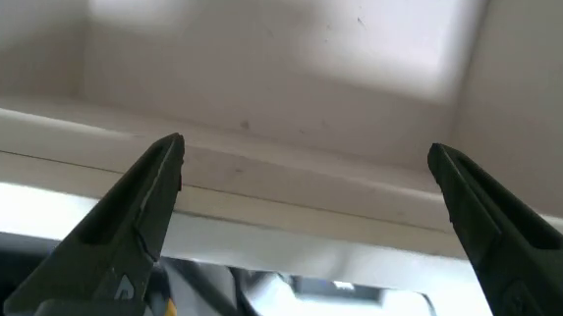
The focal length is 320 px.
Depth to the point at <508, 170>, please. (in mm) 222 millimetres
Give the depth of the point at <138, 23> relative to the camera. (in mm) 261 millimetres
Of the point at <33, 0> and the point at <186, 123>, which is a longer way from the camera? the point at <186, 123>
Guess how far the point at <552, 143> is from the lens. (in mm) 193 millimetres
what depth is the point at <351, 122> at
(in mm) 292 millimetres
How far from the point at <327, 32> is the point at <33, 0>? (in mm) 207 millimetres
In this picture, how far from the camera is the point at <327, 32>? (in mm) 275 millimetres
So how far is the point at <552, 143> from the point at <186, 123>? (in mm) 255 millimetres
